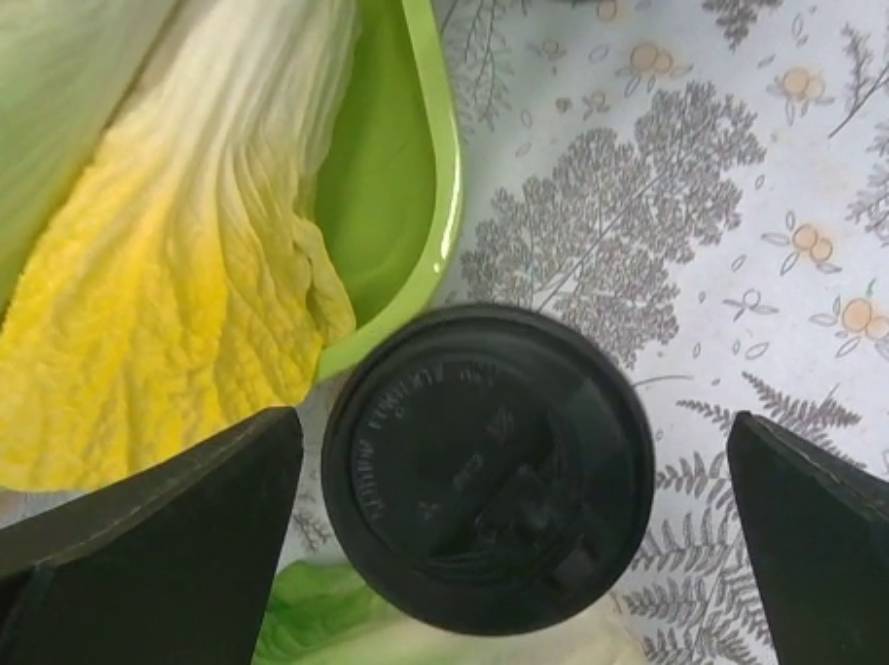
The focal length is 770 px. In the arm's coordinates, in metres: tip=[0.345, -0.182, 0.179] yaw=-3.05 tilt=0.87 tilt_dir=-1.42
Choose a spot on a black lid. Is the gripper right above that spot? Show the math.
Black lid: at (487, 461)
Going straight down, the gripper lands at: (529, 406)
Error right in the image: about -0.011 m
Error up in the image: about -0.014 m
Image right, in the arm's axes = (cos(yaw), sin(yaw)) = (cos(-3.05), sin(-3.05)) = (-0.996, -0.091)
Image up, in the arm's axes = (-sin(yaw), cos(yaw)) = (0.091, -0.996)
Move = error right * image right + error up * image up = -0.011 * (-0.996, -0.091) + (-0.014) * (0.091, -0.996) = (0.010, 0.015) m
New position = tip + move = (0.345, -0.182) + (0.010, 0.015) = (0.355, -0.167) m
Distance to move = sqrt(0.010^2 + 0.015^2) = 0.018 m
Lined up (within 0.02 m)? 0.018 < 0.02, so yes
